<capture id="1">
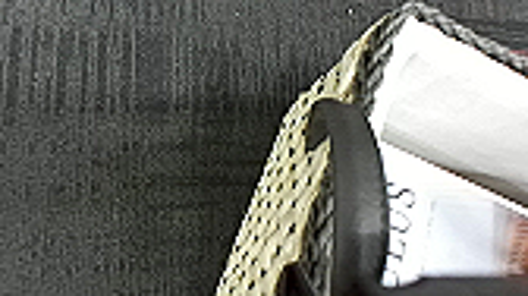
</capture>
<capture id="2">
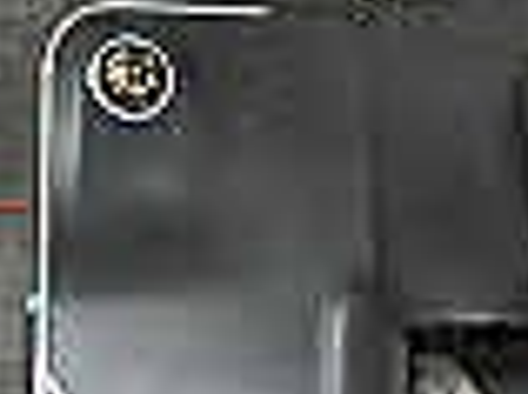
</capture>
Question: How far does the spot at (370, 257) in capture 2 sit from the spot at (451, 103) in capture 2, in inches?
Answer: 6.9 inches

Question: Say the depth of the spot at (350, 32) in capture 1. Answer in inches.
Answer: 14.2 inches

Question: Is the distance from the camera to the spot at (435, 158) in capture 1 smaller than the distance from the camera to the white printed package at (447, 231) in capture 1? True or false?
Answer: false

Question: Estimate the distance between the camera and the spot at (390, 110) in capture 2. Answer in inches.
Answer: 19.9 inches

